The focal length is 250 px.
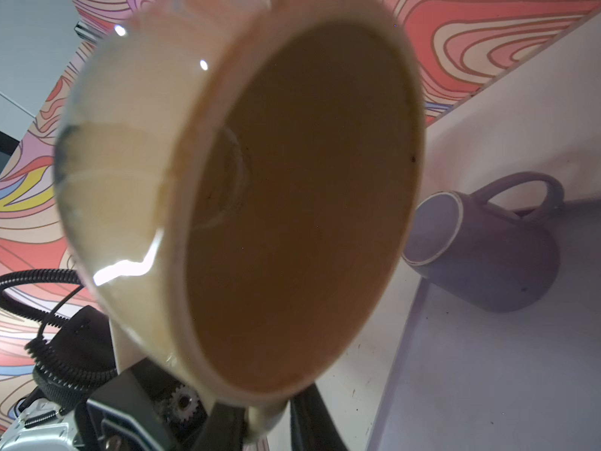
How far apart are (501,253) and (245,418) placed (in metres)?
0.244

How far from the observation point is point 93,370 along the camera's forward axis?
17.1 cm

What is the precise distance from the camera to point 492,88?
0.413 m

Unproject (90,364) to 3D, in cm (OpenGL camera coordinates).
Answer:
(-16.0, -10.0, -17.0)

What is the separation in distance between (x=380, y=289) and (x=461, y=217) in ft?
0.561

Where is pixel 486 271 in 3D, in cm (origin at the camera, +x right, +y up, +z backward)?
(15.1, -3.6, -23.4)

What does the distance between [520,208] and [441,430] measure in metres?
0.218

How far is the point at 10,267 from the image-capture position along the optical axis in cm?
58.0

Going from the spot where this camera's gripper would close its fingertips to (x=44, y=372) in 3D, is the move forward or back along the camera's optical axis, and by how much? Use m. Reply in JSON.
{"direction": "forward", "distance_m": 0.062}

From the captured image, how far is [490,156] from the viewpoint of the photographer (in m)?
0.360

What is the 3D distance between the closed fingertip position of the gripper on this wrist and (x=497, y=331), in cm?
25.5

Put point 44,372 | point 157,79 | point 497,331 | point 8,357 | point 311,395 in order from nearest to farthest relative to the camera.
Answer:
point 157,79
point 311,395
point 44,372
point 497,331
point 8,357

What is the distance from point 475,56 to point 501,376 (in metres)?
0.420

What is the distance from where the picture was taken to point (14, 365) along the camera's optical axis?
56.4cm

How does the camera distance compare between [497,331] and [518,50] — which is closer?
[497,331]

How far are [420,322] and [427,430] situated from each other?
0.343ft

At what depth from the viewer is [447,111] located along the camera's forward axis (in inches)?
20.93

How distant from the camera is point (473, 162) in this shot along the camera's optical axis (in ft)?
1.257

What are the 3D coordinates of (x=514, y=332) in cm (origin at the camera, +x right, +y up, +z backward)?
(18.0, -8.5, -24.7)

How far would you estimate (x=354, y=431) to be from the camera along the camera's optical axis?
36.3cm

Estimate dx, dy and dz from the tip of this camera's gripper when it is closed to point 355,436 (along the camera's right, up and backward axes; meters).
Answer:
(0.087, -0.217, -0.264)

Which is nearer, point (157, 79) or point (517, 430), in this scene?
point (157, 79)

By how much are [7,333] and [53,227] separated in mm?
286

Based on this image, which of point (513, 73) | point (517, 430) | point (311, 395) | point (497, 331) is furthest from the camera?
point (513, 73)

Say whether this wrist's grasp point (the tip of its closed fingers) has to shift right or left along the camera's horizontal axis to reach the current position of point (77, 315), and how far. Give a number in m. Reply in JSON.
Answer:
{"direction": "left", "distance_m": 0.170}

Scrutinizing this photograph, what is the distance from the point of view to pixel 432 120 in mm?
564

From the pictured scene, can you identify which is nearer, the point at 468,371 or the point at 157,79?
the point at 157,79
